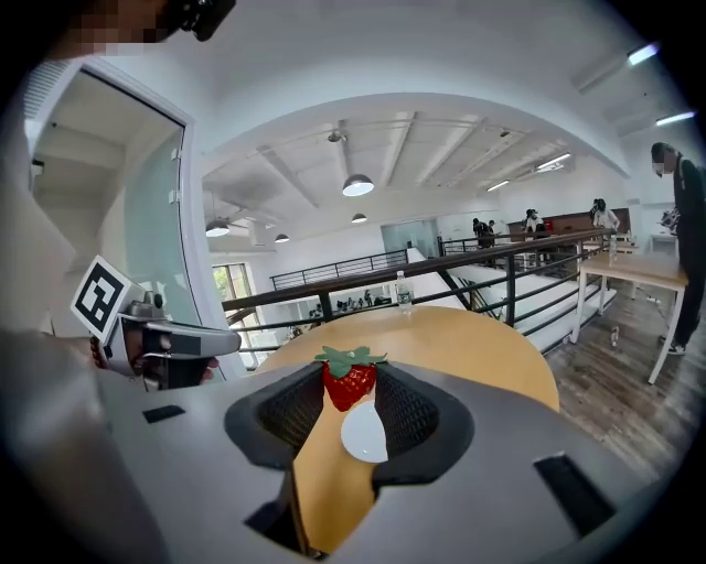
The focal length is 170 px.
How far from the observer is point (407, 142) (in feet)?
10.425

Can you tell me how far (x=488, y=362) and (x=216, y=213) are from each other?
18.138 ft

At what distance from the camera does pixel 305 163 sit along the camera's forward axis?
330.4 cm

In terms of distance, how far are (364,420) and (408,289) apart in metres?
0.633

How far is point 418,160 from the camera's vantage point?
3.953 m

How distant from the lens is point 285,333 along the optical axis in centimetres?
453.8

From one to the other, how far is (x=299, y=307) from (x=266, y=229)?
344.8 cm

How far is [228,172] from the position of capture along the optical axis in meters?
2.555

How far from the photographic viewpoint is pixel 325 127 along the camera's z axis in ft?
6.594

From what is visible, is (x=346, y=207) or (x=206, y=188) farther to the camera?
(x=346, y=207)

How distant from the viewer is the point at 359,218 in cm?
516.0

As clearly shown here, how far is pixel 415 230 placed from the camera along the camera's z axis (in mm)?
5991

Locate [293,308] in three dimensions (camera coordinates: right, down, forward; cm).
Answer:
(-237.8, 128.0, 652.6)

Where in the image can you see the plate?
[363,435]

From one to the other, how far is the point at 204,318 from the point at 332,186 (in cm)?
492.7

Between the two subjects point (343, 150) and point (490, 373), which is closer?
point (490, 373)

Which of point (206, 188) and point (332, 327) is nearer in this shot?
point (332, 327)

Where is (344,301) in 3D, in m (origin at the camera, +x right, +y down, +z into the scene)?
(-0.294, 0.918, 6.411)
